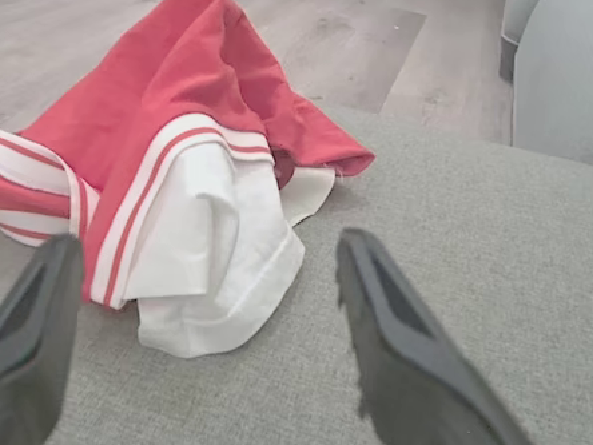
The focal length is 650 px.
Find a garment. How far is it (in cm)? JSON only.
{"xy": [179, 158], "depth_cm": 26.5}
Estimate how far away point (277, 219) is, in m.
0.309
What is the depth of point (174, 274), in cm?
25.1
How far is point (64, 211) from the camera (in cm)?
31.5
